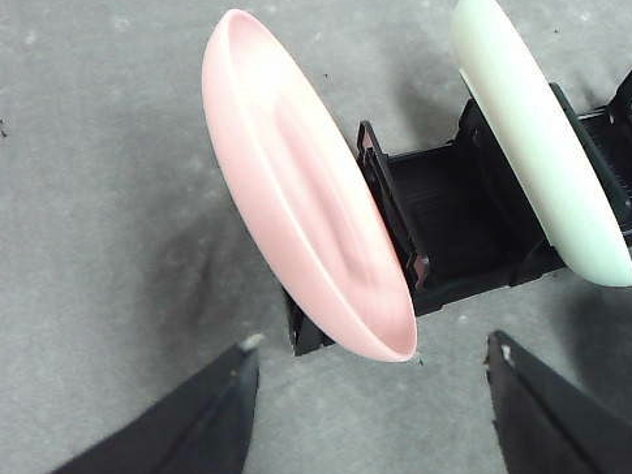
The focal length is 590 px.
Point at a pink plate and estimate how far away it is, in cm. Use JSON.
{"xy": [308, 190], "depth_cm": 36.8}
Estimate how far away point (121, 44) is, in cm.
46.3
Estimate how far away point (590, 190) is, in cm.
27.0
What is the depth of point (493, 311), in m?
0.408
